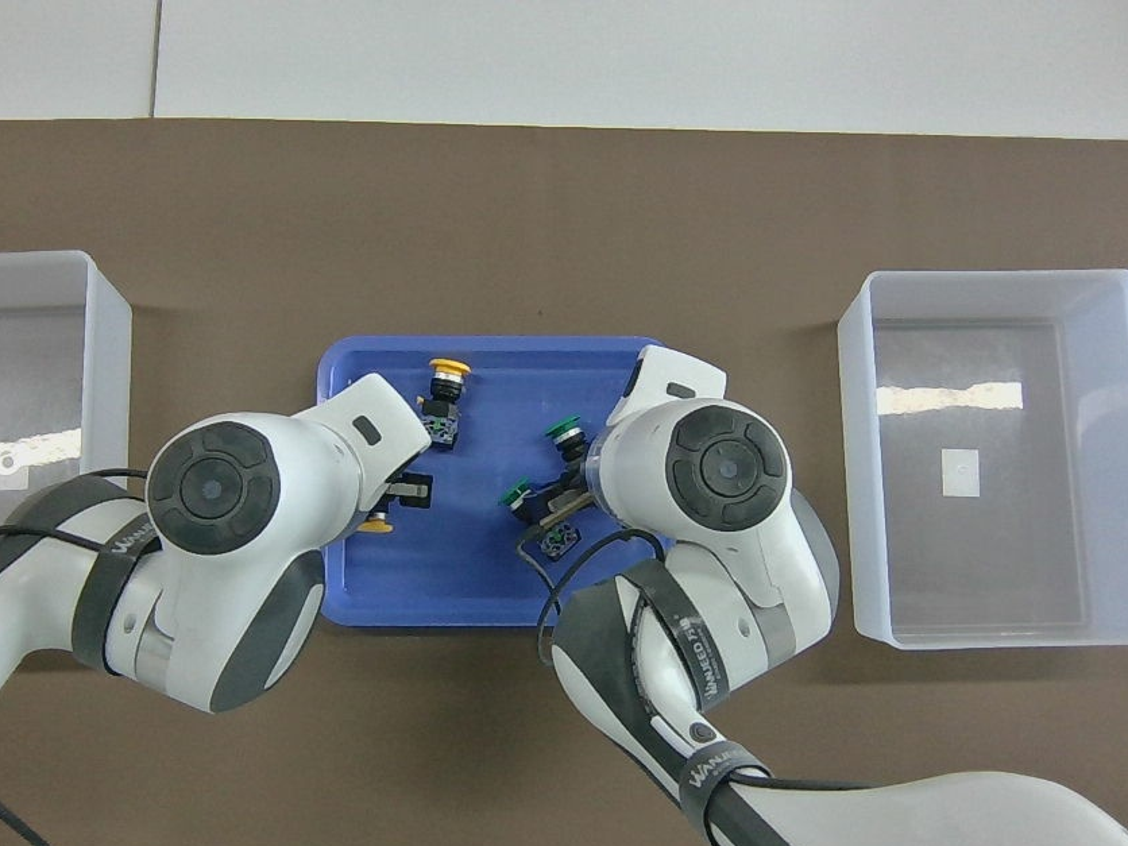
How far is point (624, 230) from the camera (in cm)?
92.3
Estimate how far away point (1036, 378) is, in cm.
89.6
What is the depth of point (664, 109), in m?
0.939
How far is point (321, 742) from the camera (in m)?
0.849
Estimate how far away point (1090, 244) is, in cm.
92.5
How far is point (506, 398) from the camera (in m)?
0.888
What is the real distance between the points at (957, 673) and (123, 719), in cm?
76.5
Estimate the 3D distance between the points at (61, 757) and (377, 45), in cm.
74.9
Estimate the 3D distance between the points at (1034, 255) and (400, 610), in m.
0.712
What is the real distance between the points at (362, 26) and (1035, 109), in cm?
68.9
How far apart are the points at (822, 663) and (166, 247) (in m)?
0.741
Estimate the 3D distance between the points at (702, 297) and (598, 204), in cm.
14.1
